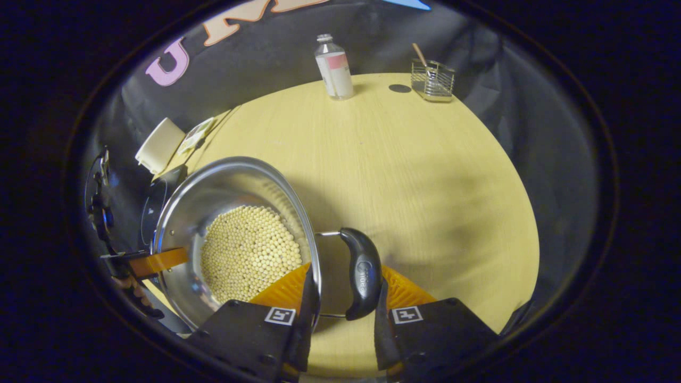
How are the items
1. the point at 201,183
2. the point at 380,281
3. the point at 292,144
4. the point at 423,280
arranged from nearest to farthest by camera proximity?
the point at 380,281 → the point at 423,280 → the point at 201,183 → the point at 292,144

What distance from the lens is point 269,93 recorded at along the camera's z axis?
1.412 ft

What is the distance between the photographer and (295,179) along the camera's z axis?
244 mm

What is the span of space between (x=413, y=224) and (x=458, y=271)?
0.090 meters

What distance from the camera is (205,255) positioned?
192mm

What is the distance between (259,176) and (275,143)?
16.0cm

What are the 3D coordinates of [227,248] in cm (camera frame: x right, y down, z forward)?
(-16.4, 8.7, 19.5)

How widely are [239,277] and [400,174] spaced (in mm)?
267

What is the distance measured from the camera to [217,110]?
0.436m

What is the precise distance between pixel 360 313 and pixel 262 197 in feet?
0.605

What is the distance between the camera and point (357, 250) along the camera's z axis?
0.382ft

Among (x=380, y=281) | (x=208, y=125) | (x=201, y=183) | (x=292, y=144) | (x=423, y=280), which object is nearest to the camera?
(x=380, y=281)

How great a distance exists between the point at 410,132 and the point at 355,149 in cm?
10.3

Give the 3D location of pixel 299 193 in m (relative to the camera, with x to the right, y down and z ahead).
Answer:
(-0.058, -0.003, 0.231)

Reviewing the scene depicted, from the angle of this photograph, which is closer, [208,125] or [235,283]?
[235,283]

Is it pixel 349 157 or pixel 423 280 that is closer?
pixel 423 280

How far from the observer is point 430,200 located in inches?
7.67

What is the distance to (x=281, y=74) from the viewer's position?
0.367m

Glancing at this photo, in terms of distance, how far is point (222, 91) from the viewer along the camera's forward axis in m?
0.364

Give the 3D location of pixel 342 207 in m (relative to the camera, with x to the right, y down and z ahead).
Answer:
(0.001, 0.016, 0.212)

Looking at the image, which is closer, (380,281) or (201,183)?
(380,281)

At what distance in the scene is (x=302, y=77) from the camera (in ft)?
1.283

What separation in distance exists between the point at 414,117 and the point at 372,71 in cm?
29.1
